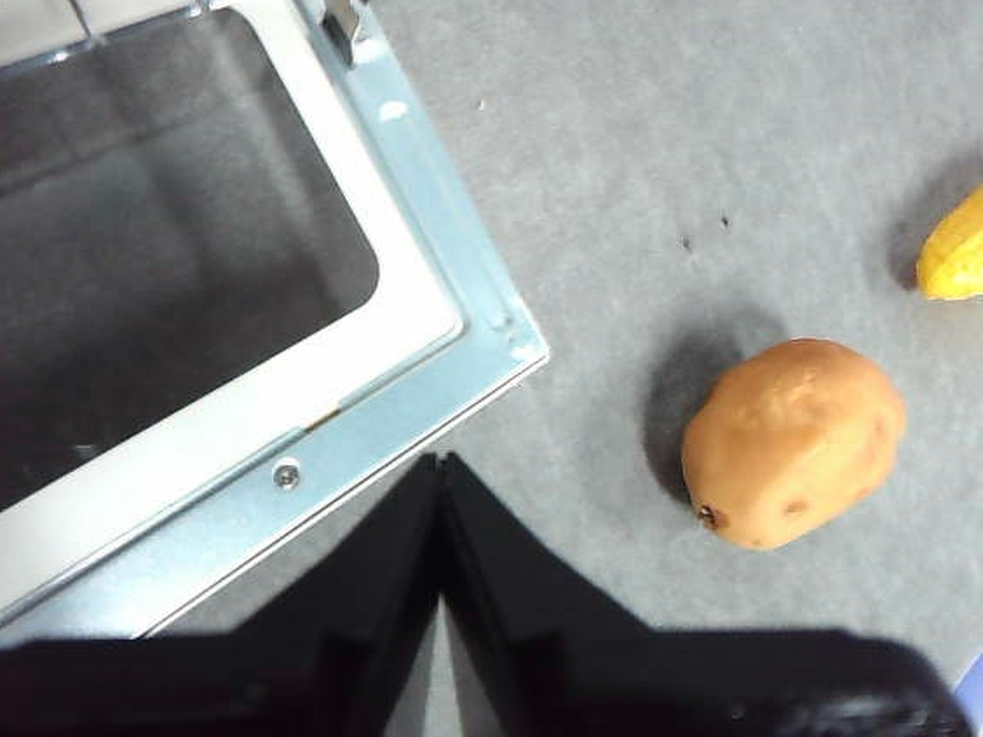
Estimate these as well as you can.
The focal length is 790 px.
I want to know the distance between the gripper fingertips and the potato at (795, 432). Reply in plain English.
Straight-line range from the fingertips to the potato at (795, 432): 0.190 m.
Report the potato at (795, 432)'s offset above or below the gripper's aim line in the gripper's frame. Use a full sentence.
In the gripper's own frame, the vertical correction needed to align with the potato at (795, 432) is 0.059 m down.
